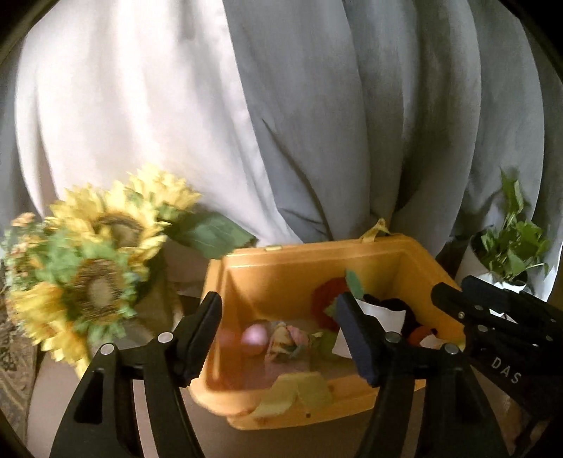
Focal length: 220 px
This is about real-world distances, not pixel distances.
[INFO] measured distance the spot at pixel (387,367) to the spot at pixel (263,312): 26.5cm.
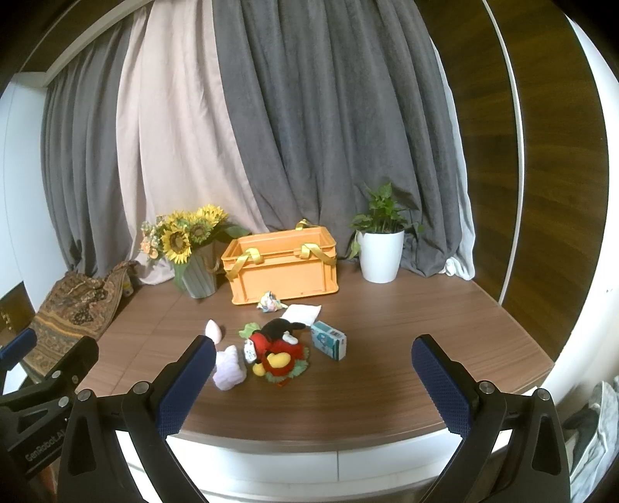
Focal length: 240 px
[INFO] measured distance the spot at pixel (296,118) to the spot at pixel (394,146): 29.5cm.
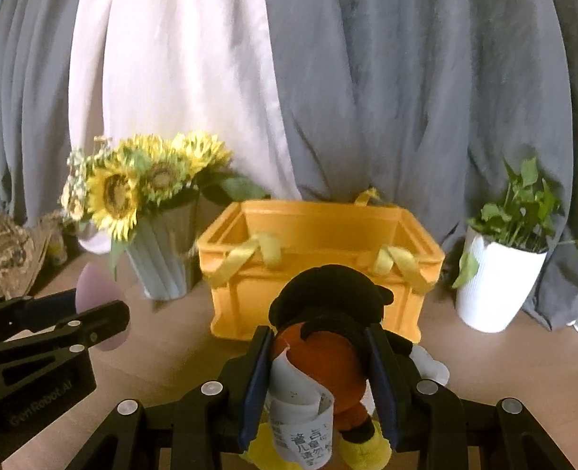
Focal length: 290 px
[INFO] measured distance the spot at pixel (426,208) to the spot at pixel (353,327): 40.4cm.
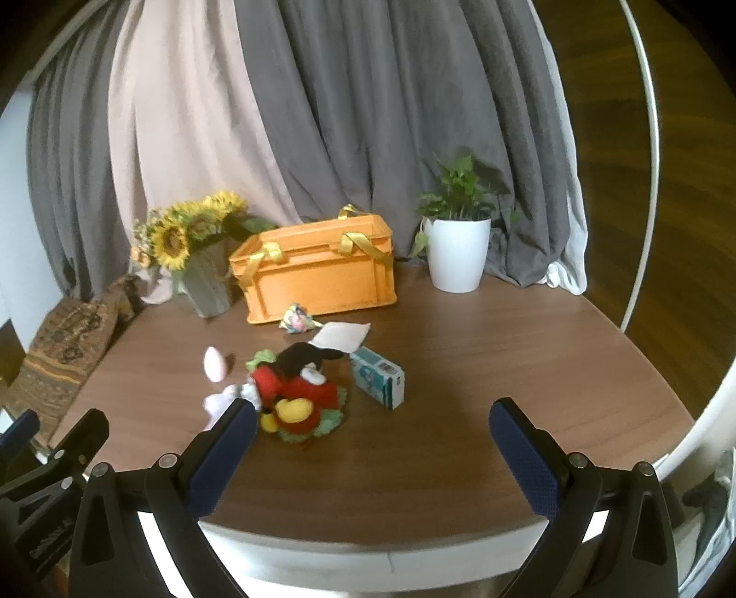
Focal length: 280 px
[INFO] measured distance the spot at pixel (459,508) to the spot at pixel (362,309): 38.5cm.
